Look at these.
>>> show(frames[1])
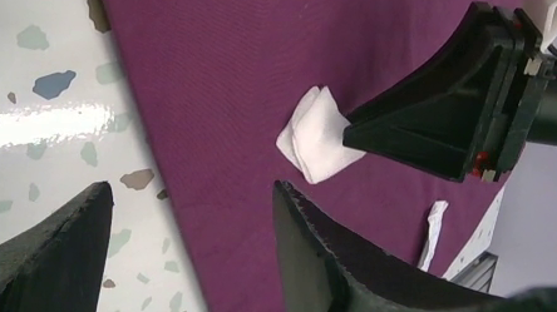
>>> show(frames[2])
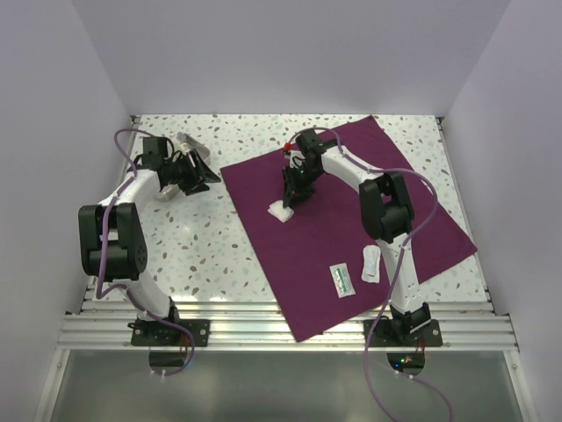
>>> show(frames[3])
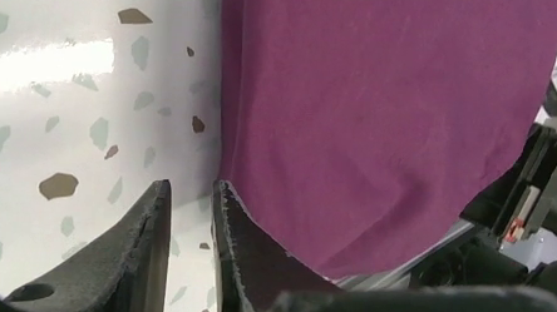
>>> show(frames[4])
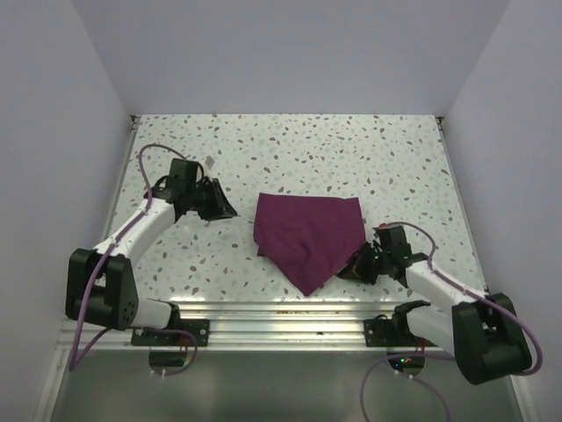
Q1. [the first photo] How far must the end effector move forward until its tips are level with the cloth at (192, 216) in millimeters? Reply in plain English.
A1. Looks like 61 mm.

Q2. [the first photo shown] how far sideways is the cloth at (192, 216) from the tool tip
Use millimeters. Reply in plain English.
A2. Around 7 mm to the left.

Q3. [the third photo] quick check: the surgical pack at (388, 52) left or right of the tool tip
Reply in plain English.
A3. My answer: right.

